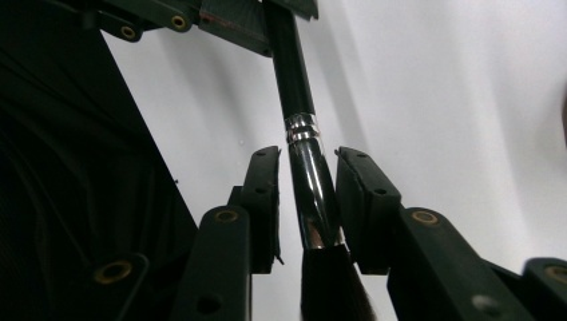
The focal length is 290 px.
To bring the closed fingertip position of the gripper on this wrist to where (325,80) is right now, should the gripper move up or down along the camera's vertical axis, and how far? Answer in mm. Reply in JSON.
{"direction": "up", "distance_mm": 56}

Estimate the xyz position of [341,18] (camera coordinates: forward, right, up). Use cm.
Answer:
(17.4, 3.5, 8.6)

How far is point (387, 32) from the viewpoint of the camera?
0.572ft

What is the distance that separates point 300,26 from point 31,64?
272 millimetres

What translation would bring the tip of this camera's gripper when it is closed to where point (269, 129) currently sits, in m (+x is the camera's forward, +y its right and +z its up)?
(0.079, -0.017, 0.027)

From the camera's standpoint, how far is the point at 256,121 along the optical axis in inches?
7.49

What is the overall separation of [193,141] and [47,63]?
201mm

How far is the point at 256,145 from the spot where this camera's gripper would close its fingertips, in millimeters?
87

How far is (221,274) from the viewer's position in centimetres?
5.4

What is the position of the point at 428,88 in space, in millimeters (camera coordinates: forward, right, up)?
(180, 91, 44)

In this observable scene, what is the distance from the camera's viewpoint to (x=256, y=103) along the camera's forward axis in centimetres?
18.8

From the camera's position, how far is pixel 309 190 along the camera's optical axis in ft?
0.277

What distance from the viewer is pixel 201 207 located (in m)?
0.206

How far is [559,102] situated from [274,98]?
0.574 feet

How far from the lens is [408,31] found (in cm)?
17.4

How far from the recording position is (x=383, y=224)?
0.238 feet

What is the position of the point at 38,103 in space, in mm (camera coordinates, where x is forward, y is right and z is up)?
(280, -237, 55)

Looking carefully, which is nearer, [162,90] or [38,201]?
[162,90]

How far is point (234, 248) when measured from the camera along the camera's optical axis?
0.060 metres

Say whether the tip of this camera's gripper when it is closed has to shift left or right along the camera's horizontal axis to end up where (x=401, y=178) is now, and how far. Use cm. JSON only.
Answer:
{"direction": "right", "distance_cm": 7.0}

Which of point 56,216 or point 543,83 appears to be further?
point 56,216

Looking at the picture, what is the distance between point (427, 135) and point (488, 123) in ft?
0.125

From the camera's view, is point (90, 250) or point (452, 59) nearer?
point (452, 59)

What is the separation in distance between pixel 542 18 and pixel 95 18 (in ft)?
0.763

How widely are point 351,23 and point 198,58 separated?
97 millimetres
